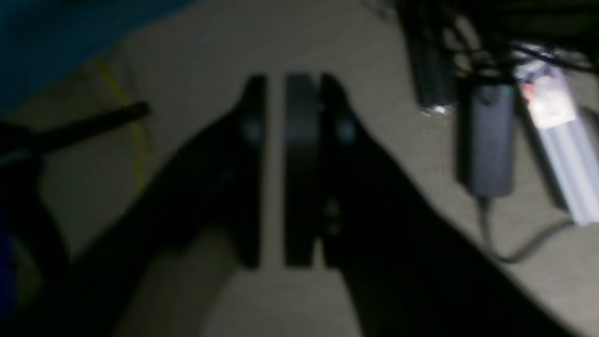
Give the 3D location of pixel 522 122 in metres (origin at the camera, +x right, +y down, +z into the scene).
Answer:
(0.395, -0.082, 0.805)

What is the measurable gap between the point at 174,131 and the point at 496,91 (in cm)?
66.5

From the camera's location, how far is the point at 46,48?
6.05 inches

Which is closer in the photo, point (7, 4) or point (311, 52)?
point (7, 4)

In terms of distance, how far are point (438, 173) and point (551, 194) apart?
20.1 centimetres

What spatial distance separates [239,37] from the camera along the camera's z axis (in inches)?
35.92

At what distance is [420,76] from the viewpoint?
2.690 ft

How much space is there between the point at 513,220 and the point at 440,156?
18.8 centimetres

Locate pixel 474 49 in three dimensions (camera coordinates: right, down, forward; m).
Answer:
(0.303, -0.208, 0.781)

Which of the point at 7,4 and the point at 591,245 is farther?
the point at 591,245

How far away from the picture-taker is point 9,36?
0.142 meters

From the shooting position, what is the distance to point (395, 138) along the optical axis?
0.884m

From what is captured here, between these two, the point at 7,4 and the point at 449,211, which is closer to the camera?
the point at 7,4

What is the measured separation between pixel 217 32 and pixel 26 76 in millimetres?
798

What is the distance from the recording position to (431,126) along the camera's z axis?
33.84 inches

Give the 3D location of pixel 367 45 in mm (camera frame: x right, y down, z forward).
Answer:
(128, -234, 847)

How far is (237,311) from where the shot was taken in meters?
1.076

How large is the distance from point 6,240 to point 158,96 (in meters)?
0.775

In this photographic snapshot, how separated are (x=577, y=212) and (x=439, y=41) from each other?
38.7 cm

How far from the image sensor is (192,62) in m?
0.953

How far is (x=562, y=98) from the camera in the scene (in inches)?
29.58
